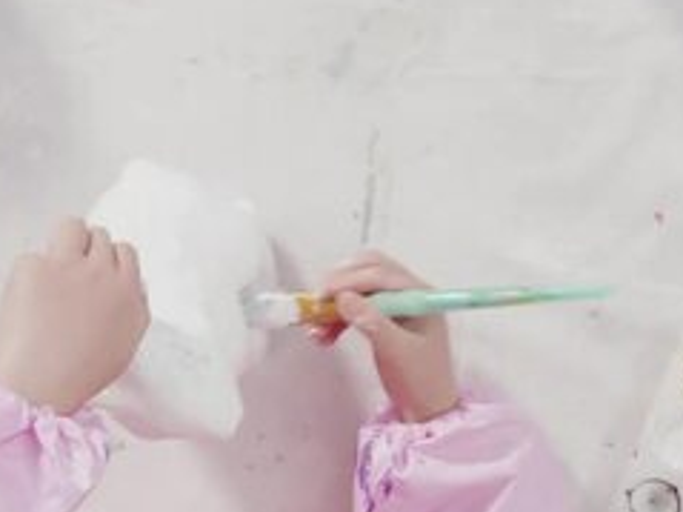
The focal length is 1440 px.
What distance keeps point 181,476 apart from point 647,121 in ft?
0.99

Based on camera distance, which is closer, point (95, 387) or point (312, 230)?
point (95, 387)

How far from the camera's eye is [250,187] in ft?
2.46

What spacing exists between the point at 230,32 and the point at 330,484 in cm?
24

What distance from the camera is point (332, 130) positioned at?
2.45 ft

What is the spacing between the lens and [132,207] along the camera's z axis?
0.68m

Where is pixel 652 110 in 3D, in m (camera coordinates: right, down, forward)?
(0.16, -0.07, 0.73)

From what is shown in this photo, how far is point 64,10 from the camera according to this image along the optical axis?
760 mm

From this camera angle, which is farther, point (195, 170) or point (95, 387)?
point (195, 170)

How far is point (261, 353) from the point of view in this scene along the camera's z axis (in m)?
0.72

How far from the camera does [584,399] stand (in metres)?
0.74

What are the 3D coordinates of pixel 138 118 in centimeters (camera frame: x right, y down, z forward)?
(-11, -7, 76)

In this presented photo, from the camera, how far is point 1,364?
2.10ft

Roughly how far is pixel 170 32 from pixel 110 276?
0.18m

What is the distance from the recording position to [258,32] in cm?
75

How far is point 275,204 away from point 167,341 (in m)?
0.13

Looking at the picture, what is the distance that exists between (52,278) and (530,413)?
256 millimetres

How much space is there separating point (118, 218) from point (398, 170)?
0.49 ft

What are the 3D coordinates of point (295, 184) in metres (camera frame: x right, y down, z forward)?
(-0.02, -0.04, 0.75)

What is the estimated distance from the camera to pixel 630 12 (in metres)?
0.73
